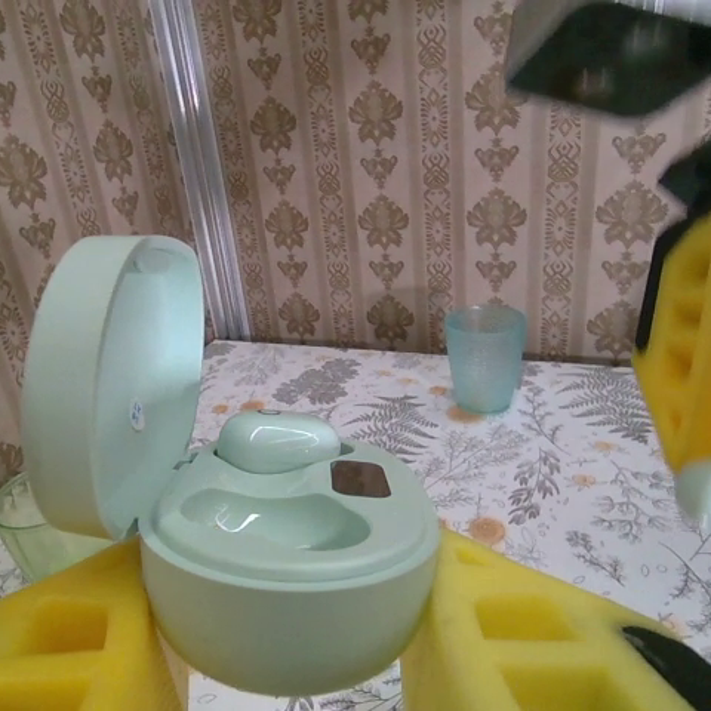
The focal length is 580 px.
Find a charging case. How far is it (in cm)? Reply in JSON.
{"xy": [289, 578], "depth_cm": 6.0}
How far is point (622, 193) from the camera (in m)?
0.622
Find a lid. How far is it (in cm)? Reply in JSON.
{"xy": [92, 396], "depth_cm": 6.4}
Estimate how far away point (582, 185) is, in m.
0.636
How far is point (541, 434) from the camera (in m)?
0.551
